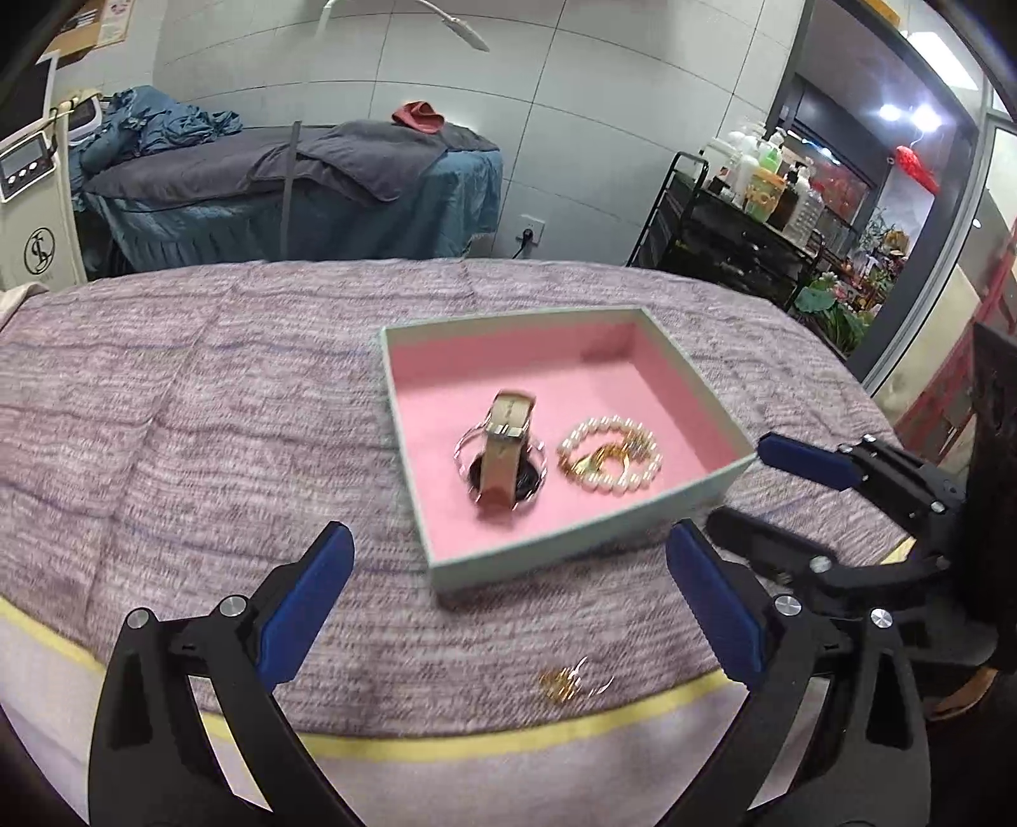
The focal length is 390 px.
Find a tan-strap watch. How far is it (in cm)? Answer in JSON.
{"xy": [506, 426], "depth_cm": 17.6}
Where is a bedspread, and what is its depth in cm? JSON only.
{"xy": [189, 423], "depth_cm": 19.0}
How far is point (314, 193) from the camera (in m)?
0.604
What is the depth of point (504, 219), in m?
1.282
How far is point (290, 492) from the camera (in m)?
0.185
